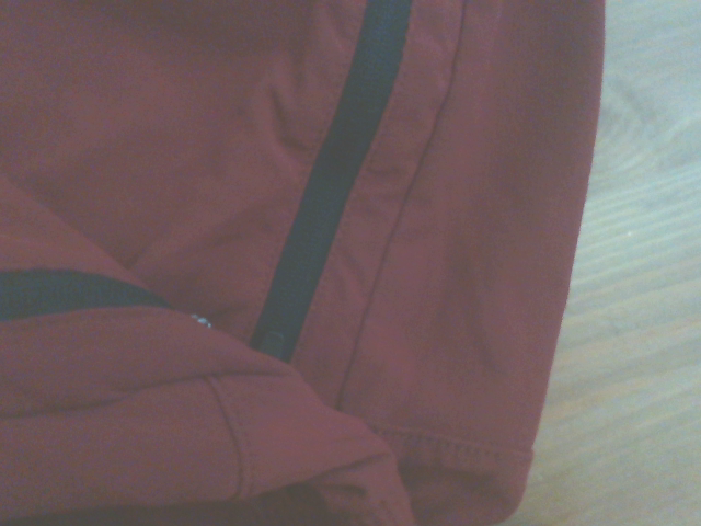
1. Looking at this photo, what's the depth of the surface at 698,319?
The surface at 698,319 sits about 19.0 centimeters away.
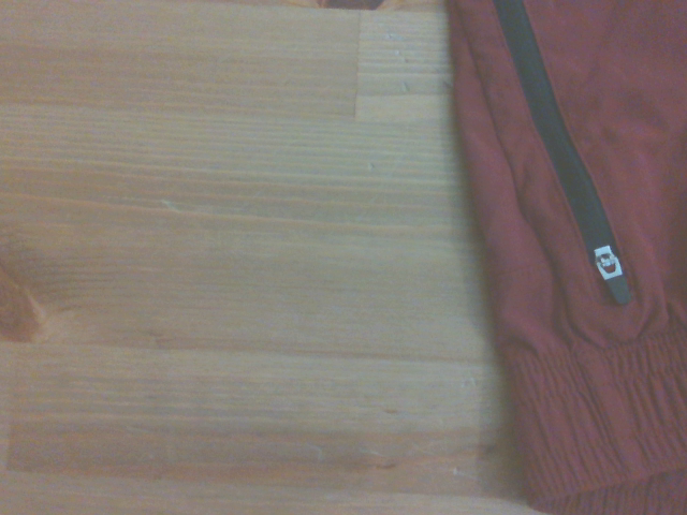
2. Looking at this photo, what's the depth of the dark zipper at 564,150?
The dark zipper at 564,150 sits about 23.5 centimeters away.
